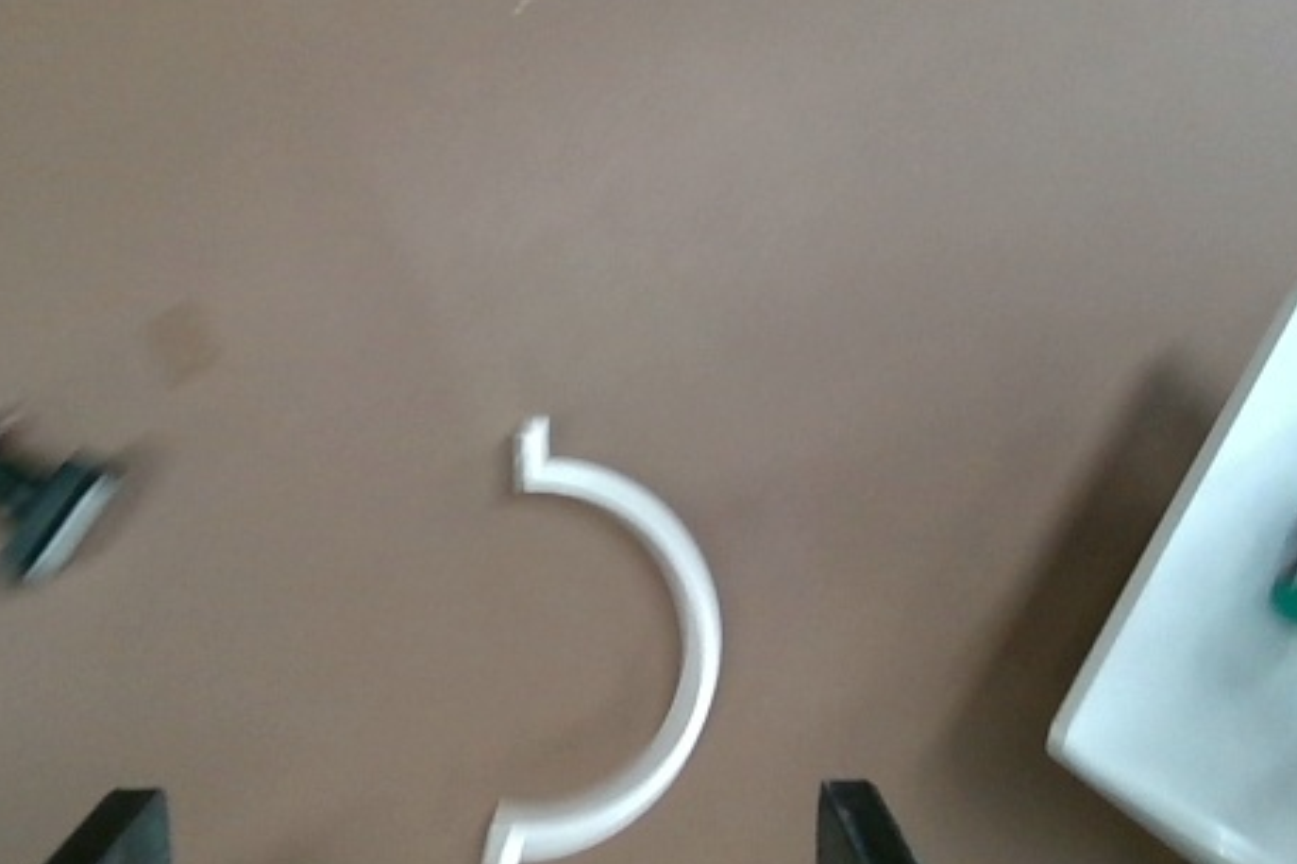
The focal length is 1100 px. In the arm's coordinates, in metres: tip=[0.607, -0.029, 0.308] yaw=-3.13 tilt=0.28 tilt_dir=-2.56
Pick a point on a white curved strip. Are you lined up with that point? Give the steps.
White curved strip: pixel (533, 834)
Where the gripper would land: (378, 586)
Error right in the picture: about 0.063 m
Error up in the picture: about -0.107 m
Picture right, in the arm's axes = (cos(yaw), sin(yaw)) = (cos(-3.13), sin(-3.13)) = (-1.000, -0.012)
Picture up, in the arm's axes = (-sin(yaw), cos(yaw)) = (0.012, -1.000)
Move = error right * picture right + error up * picture up = 0.063 * (-1.000, -0.012) + (-0.107) * (0.012, -1.000) = (-0.064, 0.106) m
New position = tip + move = (0.607, -0.029) + (-0.064, 0.106) = (0.543, 0.077) m
Distance to move = sqrt((-0.064)^2 + 0.106^2) = 0.124 m
Lined up (within 0.02 m)? 0.124 >= 0.02, so no
